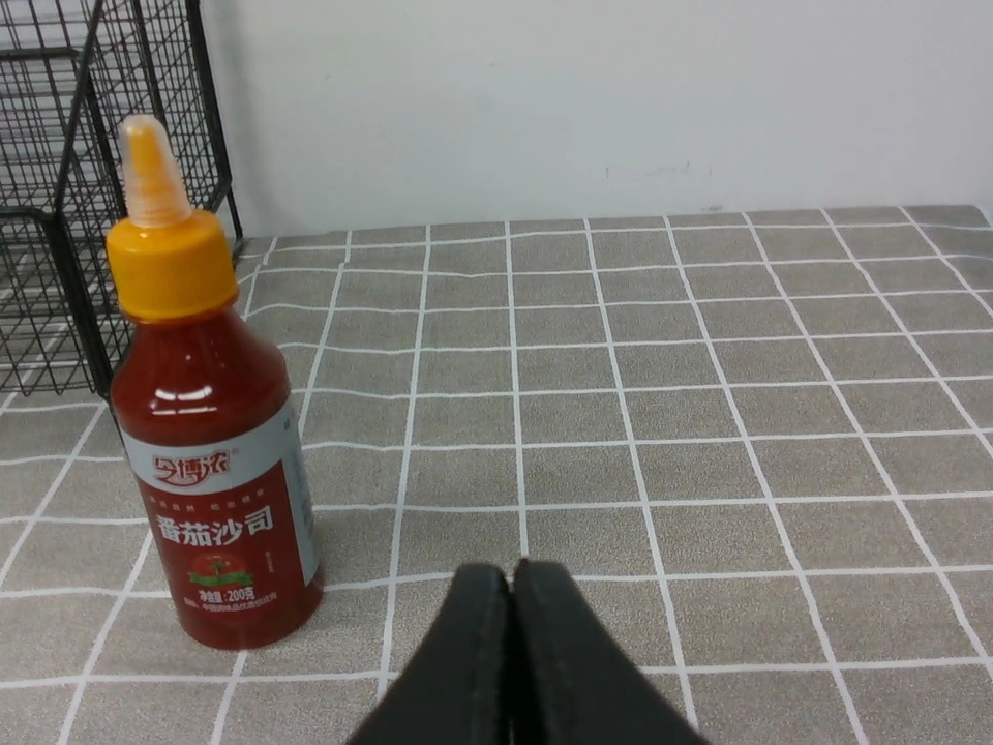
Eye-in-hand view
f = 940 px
What's the minimum gripper opening that fits around the red sauce bottle in cm? A rough figure will do.
Answer: 5 cm or so.
